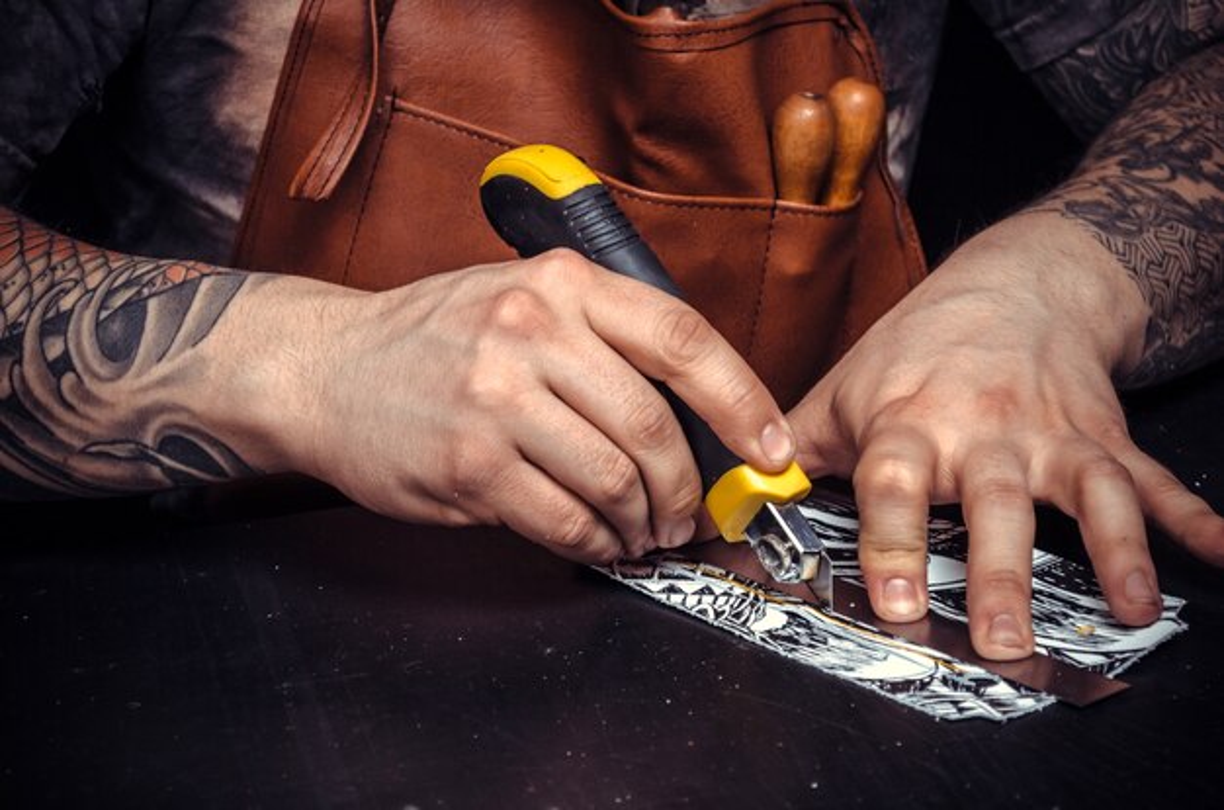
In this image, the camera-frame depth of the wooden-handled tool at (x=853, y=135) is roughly 30.8 inches.
